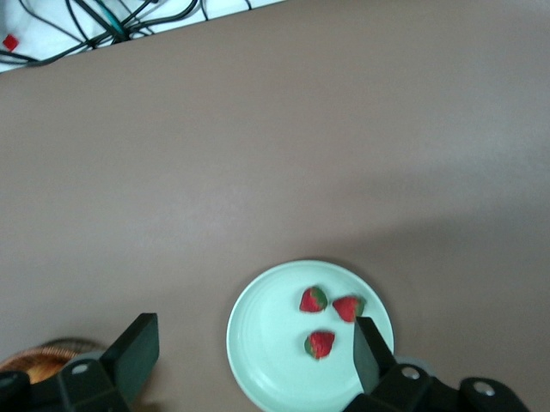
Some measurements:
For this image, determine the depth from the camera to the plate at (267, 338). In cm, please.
Around 42.3 centimeters
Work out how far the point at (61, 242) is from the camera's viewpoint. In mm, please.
Around 449 millimeters
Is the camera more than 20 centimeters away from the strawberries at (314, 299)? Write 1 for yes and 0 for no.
1
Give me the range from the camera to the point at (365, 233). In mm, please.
Around 413 millimeters
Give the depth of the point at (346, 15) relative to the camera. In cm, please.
Around 41.1 centimeters
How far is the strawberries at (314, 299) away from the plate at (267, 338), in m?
Around 0.089 meters
